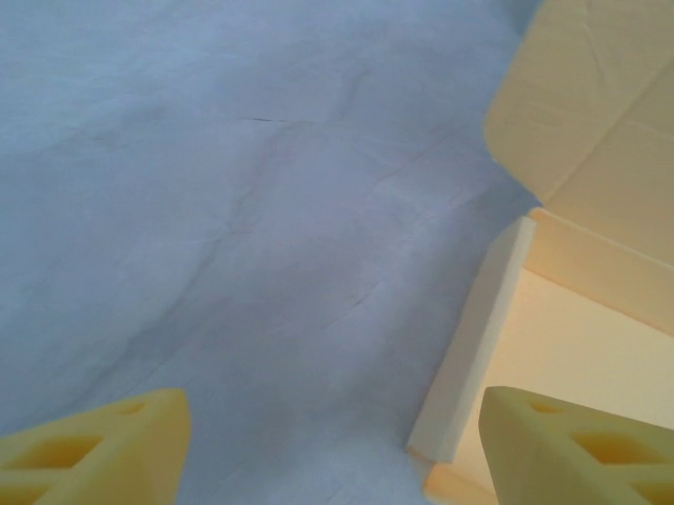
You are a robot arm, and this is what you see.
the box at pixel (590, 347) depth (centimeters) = 18.6
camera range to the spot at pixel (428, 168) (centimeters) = 21.9
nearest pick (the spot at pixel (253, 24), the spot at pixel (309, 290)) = spot at pixel (309, 290)
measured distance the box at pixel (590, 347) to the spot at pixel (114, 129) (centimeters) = 26.8
